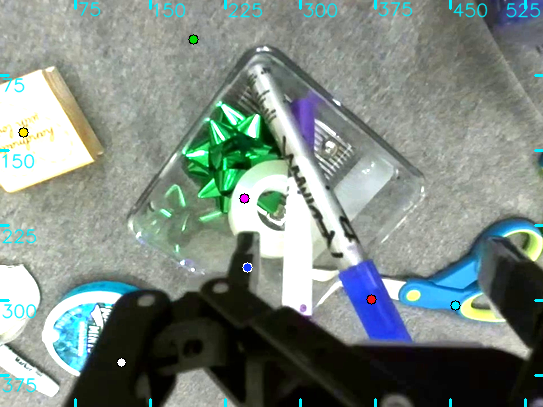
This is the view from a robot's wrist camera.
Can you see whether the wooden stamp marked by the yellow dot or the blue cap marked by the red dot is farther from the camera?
It's the wooden stamp.
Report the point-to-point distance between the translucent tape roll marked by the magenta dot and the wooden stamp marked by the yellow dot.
Looks like 0.12 m.
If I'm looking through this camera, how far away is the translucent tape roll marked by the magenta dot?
The depth is 0.22 m.
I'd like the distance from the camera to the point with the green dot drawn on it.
Around 0.23 m.
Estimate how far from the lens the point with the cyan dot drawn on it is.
About 0.30 m from the camera.
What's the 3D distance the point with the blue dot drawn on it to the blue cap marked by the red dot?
0.08 m or so.
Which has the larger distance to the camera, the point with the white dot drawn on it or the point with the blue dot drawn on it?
The point with the blue dot drawn on it is the more distant one.
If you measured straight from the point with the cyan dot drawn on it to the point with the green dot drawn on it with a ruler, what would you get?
They're about 0.25 m apart.
